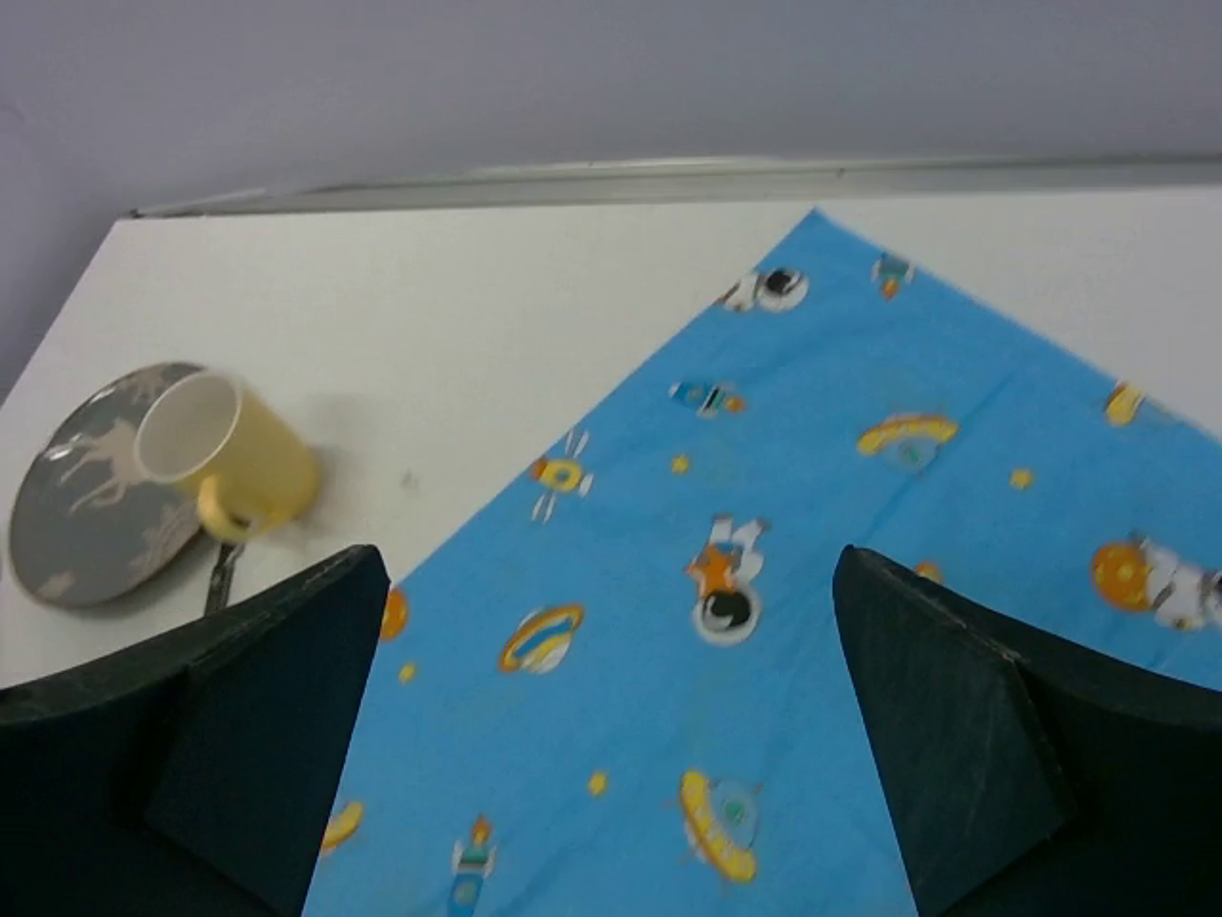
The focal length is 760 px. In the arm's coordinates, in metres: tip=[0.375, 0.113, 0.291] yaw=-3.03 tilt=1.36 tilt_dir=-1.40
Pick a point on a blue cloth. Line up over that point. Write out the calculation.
Blue cloth: at (625, 692)
Spot straight below the gripper: (745, 747)
Error right in the image ~ -0.065 m
Error up in the image ~ 0.031 m
Image right, in the arm's axes = (cos(yaw), sin(yaw)) = (cos(-3.03), sin(-3.03)) = (-0.994, -0.111)
Image up, in the arm's axes = (-sin(yaw), cos(yaw)) = (0.111, -0.994)
Move = error right * image right + error up * image up = -0.065 * (-0.994, -0.111) + 0.031 * (0.111, -0.994) = (0.068, -0.024) m
Target = tip + move = (0.375, 0.113) + (0.068, -0.024) = (0.443, 0.089) m
Distance to move = sqrt(0.068**2 + (-0.024)**2) = 0.072 m
Lined up before the move (within 0.02 m)? 0.072 >= 0.02, so no
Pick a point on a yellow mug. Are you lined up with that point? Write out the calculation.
Yellow mug: at (214, 415)
Spot straight below the gripper: (745, 747)
Error right in the image ~ -0.329 m
Error up in the image ~ 0.209 m
Image right, in the arm's axes = (cos(yaw), sin(yaw)) = (cos(-3.03), sin(-3.03)) = (-0.994, -0.111)
Image up, in the arm's axes = (-sin(yaw), cos(yaw)) = (0.111, -0.994)
Move = error right * image right + error up * image up = -0.329 * (-0.994, -0.111) + 0.209 * (0.111, -0.994) = (0.350, -0.171) m
Target = tip + move = (0.375, 0.113) + (0.350, -0.171) = (0.725, -0.058) m
Distance to move = sqrt(0.350**2 + (-0.171)**2) = 0.390 m
Lined up (within 0.02 m)? 0.390 >= 0.02, so no
